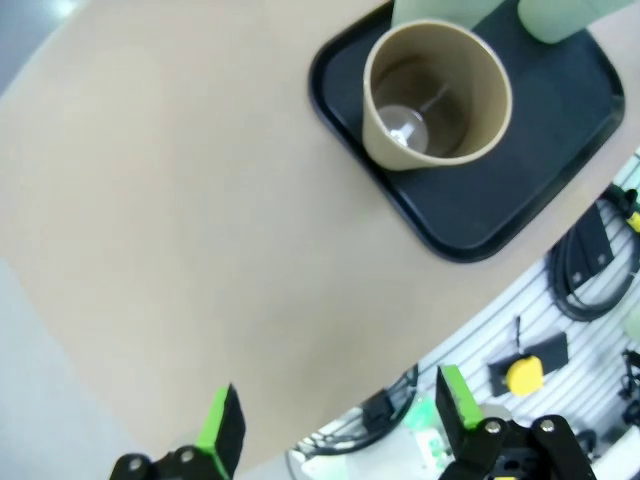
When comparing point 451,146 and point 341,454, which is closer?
point 451,146

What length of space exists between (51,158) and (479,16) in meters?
0.468

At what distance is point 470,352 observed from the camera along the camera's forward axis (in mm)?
509

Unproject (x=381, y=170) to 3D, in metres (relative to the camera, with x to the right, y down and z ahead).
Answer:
(0.059, -0.072, 0.335)

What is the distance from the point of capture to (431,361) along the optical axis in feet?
1.686

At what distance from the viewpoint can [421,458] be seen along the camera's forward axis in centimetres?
42.9

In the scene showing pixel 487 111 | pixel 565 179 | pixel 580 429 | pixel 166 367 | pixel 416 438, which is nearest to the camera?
pixel 487 111

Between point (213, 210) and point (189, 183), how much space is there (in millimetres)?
38

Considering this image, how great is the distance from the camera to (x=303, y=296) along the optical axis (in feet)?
1.180

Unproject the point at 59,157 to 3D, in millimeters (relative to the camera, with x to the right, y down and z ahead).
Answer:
(-311, -107, 351)

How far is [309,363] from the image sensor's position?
0.369 metres

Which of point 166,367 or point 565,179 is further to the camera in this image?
point 166,367

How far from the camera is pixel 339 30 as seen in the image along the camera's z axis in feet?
1.048

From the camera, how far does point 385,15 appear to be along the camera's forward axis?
1.007 feet

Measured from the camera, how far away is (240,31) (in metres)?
0.323

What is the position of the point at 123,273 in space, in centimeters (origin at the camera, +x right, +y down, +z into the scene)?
(-21.7, 3.0, 36.6)

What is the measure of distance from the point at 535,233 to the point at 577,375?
1.246 ft

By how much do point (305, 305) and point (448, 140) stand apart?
8.48 inches

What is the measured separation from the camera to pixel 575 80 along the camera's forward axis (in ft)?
1.014

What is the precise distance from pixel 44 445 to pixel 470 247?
0.911 m

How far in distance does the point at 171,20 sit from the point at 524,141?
399mm

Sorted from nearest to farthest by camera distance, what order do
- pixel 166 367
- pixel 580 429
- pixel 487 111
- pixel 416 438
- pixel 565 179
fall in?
1. pixel 487 111
2. pixel 565 179
3. pixel 166 367
4. pixel 416 438
5. pixel 580 429

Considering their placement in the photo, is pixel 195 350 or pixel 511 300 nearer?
pixel 195 350
